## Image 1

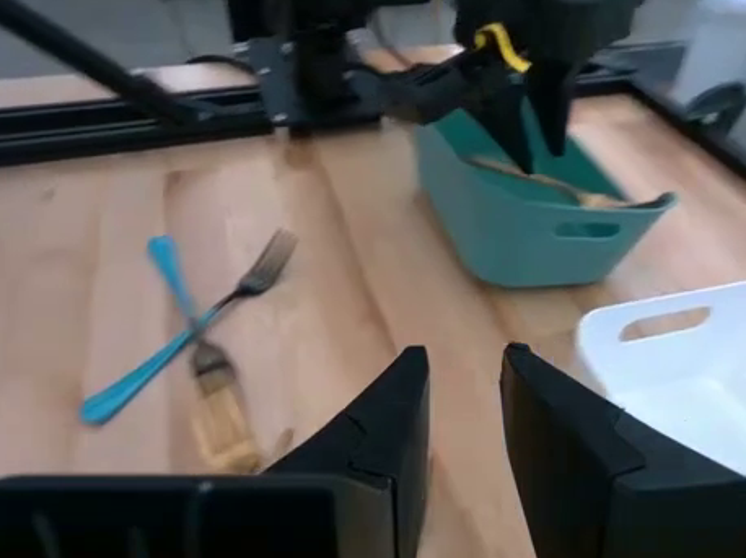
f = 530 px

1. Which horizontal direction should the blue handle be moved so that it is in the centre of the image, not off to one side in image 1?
right
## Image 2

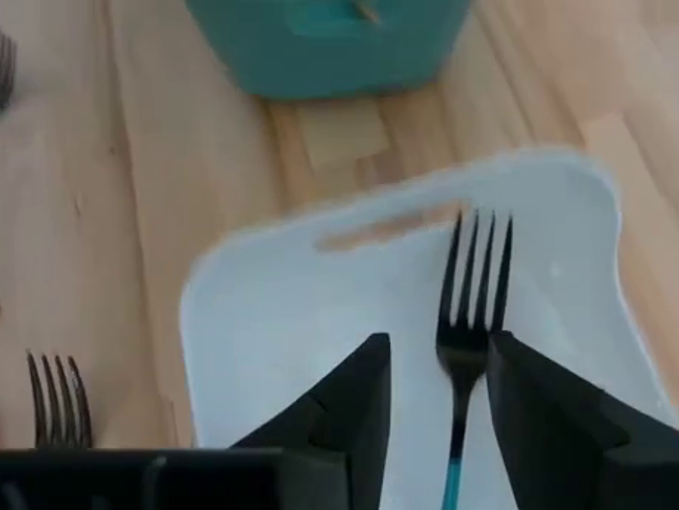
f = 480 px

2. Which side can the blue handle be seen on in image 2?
right
